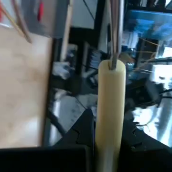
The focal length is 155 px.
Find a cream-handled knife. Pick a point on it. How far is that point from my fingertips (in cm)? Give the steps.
Where the fingertips would meet: pixel (98, 114), depth ≈ 11.0 cm
Cream-handled knife: pixel (110, 110), depth ≈ 6.4 cm
Ahead = object depth − fingertip depth = 6.4 − 11.0 = -4.6 cm
Right of the fingertips ≈ 0.1 cm
Down from the fingertips ≈ -1.0 cm
Straight-line distance = √(ahead² + right² + down²) = √((-4.6)² + 0.1² + (-1.0)²) = 4.7 cm
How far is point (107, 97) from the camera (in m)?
0.064
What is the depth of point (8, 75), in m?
0.392
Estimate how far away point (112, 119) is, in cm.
6.4
